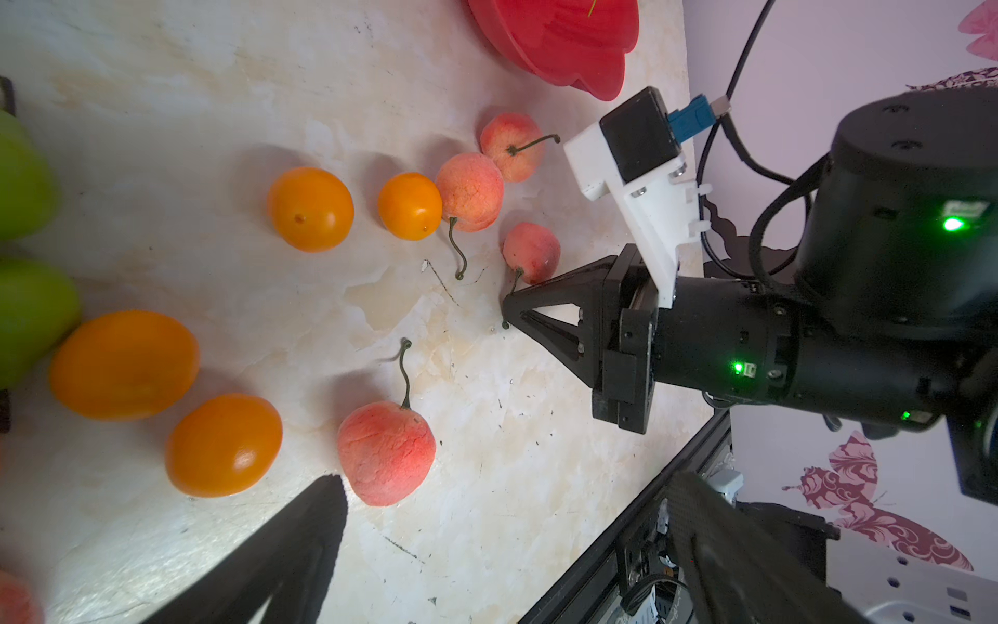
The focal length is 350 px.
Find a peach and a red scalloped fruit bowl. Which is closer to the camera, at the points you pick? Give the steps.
Peach: at (511, 137), depth ≈ 22.0 cm
Red scalloped fruit bowl: at (569, 46), depth ≈ 29.3 cm
Depths: 22.0 < 29.3
Closer to the camera: peach
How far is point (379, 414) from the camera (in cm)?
15.5
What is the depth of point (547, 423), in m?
0.277
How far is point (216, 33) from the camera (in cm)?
14.2
